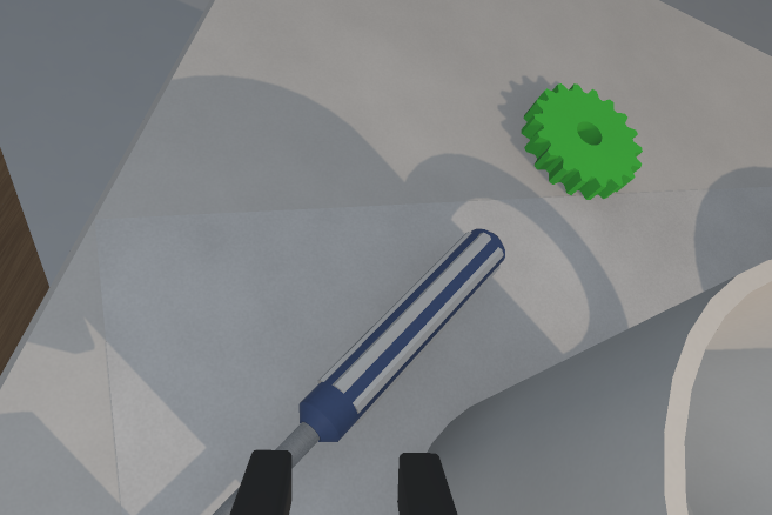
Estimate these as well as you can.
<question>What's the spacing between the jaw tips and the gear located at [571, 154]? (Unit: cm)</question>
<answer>That's about 14.6 cm.</answer>
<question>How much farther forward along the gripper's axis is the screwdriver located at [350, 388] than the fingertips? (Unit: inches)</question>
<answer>About 1.6 in, forward only.</answer>
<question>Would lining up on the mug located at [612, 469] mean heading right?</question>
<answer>yes</answer>
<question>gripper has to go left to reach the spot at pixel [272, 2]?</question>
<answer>yes</answer>
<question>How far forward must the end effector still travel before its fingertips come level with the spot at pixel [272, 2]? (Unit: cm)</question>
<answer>12.0 cm along the approach axis.</answer>
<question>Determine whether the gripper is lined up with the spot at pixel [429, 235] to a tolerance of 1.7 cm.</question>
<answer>no</answer>
